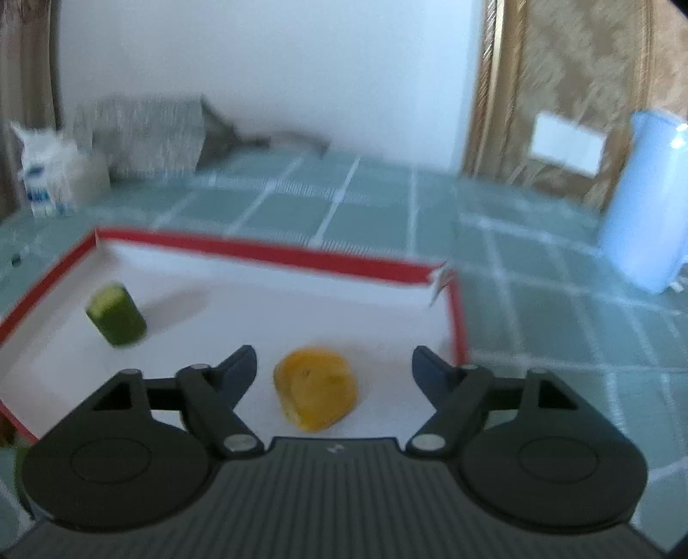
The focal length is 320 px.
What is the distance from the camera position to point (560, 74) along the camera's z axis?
0.40 m

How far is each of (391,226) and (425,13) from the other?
0.51 m

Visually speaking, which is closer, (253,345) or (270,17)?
(253,345)

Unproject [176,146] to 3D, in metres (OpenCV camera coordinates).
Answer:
(-0.236, -0.189, 0.412)

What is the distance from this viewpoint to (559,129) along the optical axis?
0.47m

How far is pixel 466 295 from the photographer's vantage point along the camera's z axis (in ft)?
0.84

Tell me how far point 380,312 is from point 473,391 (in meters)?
0.15

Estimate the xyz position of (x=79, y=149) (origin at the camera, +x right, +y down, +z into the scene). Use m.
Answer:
(-0.373, -0.181, 0.333)

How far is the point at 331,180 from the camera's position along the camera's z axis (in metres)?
0.43

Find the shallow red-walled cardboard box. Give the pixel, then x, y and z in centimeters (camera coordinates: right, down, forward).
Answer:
(275, 254), at (-4.5, -1.4, 24.2)

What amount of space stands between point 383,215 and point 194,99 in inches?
12.13

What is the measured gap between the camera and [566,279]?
0.28 meters

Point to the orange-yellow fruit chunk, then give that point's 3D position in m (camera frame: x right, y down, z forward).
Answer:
(316,394), at (-0.009, 0.060, 0.152)

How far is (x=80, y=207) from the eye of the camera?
0.35 metres

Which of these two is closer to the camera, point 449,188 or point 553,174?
point 449,188

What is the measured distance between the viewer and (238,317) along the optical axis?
21.8cm

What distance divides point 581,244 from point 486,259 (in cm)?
19.6

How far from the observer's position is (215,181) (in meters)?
0.42
